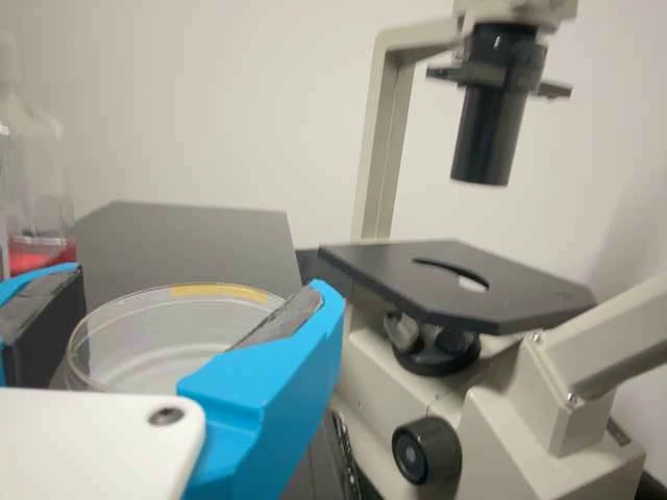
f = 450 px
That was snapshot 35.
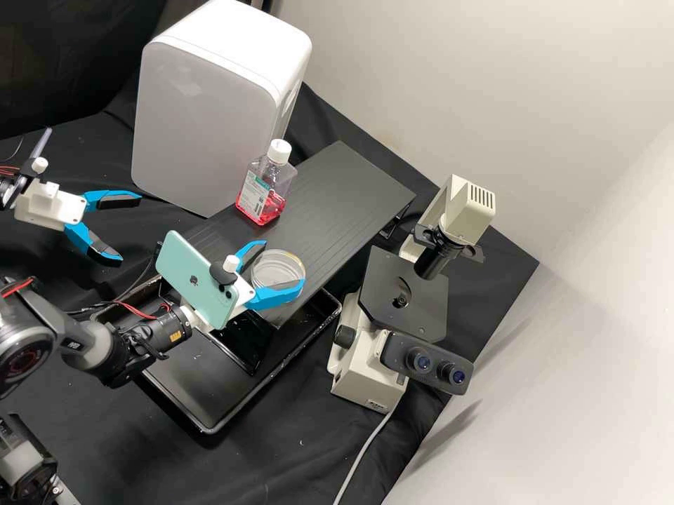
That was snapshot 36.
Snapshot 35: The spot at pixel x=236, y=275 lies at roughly 39.8 cm from the camera.
